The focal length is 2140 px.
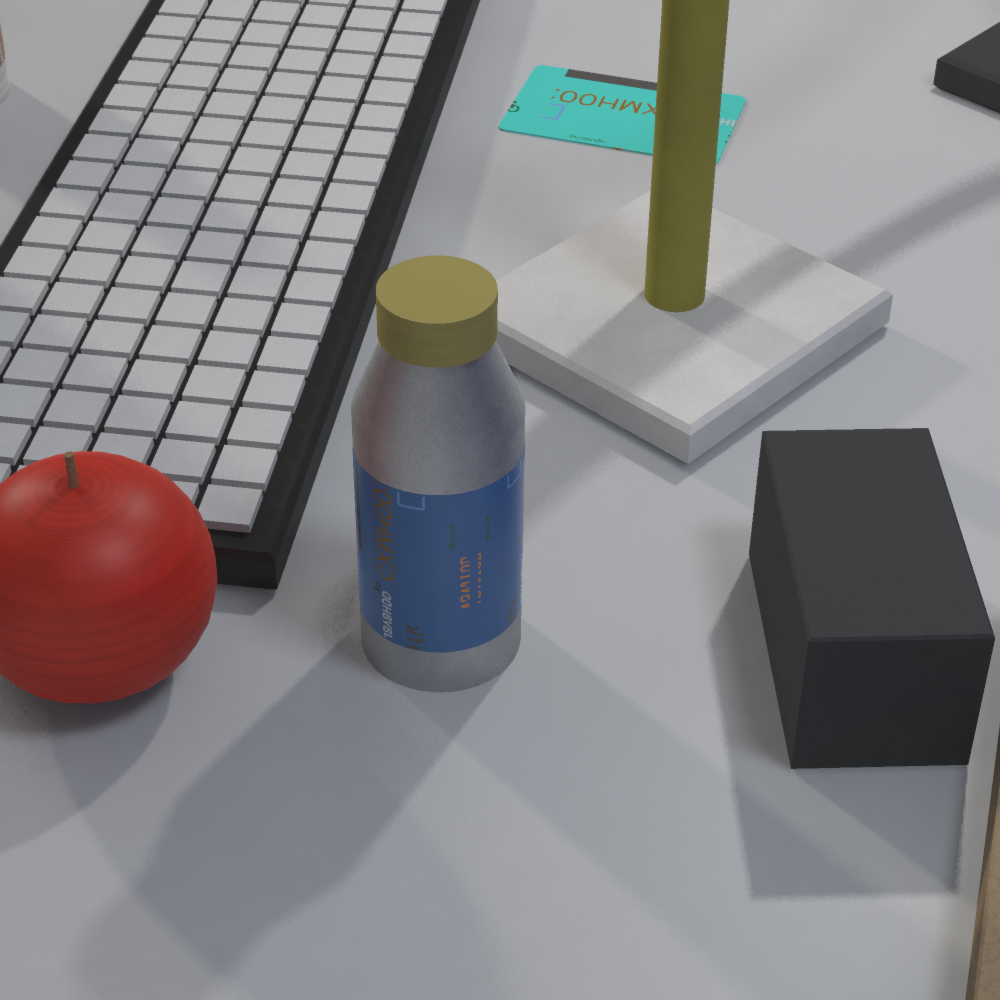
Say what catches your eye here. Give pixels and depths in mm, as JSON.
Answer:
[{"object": "card", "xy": [598, 110], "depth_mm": 828}, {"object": "box", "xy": [867, 600], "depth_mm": 542}]

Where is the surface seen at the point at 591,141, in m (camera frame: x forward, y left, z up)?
(0.809, -0.035, 0.136)

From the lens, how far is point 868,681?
0.540 m

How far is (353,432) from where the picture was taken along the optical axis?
54.6cm

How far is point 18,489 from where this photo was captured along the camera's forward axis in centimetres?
55.2

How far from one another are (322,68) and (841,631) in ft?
1.264

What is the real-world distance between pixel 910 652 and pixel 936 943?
0.071 m

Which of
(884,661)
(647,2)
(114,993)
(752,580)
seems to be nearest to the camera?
(114,993)

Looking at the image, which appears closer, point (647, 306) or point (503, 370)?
point (503, 370)

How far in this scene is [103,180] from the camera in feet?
2.473

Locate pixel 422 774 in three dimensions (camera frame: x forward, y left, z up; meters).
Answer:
(0.558, 0.020, -0.072)

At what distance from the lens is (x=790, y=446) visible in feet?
1.937

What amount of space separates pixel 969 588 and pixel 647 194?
0.254m

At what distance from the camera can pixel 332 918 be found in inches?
20.52

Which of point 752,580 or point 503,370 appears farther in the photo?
point 752,580

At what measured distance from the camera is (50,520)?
541 mm

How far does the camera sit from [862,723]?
0.550 metres

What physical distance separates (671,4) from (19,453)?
235mm
